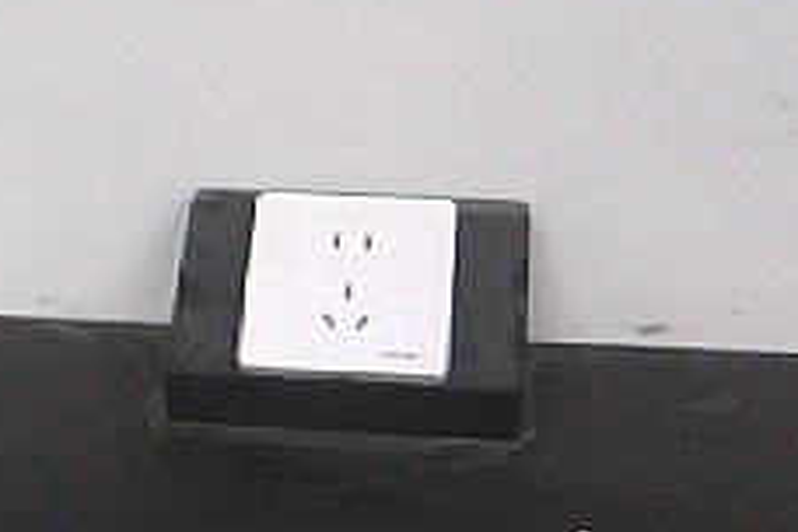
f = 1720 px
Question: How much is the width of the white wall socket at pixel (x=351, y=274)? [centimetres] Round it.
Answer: 9 cm.

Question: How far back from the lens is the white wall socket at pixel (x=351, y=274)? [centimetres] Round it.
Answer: 71 cm.

